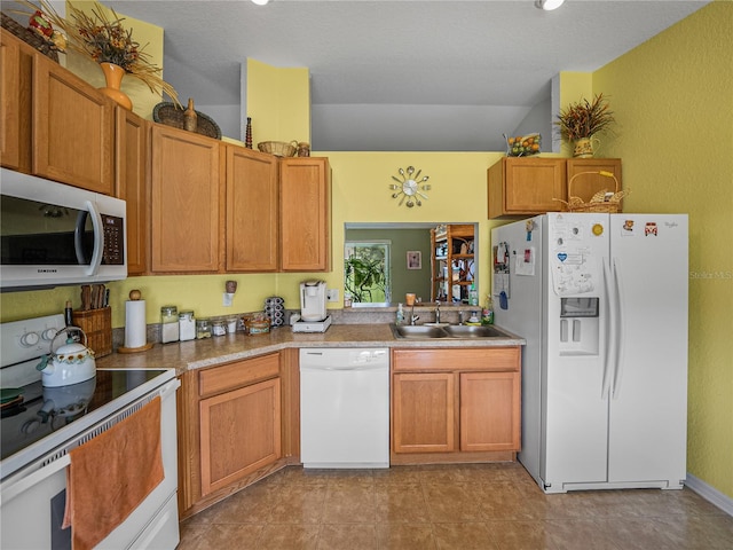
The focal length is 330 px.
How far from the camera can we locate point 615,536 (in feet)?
5.59

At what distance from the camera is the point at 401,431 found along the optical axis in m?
2.26

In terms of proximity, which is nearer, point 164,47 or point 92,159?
point 92,159

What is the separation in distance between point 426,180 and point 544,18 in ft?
4.26

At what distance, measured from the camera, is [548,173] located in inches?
103

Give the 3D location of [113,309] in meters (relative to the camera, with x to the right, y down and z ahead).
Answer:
(-1.53, 0.21, 2.00)

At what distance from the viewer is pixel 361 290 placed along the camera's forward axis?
5.43 metres

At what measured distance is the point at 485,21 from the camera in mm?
2133

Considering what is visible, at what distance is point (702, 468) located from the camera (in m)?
2.00

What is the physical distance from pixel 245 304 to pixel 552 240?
2.24 meters

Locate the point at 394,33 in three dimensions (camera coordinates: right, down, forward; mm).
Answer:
(191, -1639, 2244)

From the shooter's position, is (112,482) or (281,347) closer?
(112,482)

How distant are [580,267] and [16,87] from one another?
8.98 ft

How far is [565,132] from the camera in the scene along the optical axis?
2762 millimetres

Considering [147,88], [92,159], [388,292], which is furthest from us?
[388,292]

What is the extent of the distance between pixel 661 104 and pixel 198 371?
11.2ft

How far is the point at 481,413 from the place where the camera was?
2.27 metres

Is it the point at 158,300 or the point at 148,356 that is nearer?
the point at 148,356

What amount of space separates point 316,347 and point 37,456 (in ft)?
4.61

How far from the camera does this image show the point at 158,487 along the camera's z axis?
1468 mm

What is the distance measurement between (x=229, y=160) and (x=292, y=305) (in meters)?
1.23

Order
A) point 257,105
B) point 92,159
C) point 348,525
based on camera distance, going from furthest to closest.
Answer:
point 257,105, point 348,525, point 92,159

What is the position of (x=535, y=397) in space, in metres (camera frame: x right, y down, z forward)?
(1.09, 0.79, 2.14)
